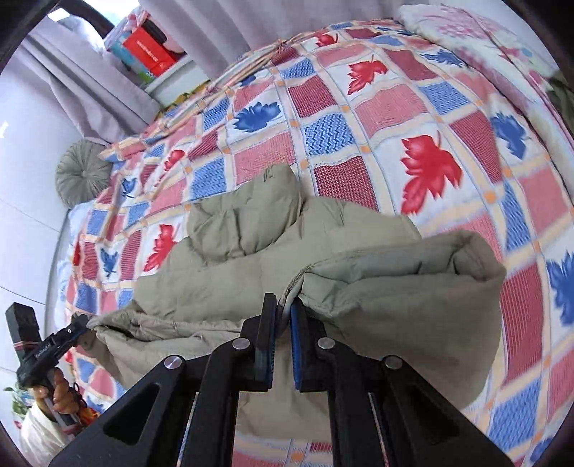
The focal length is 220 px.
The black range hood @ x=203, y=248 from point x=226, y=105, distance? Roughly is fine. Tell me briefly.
I can't spot any black range hood.
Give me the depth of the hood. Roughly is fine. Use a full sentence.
The distance between the camera and the hood comes out to 34 cm.
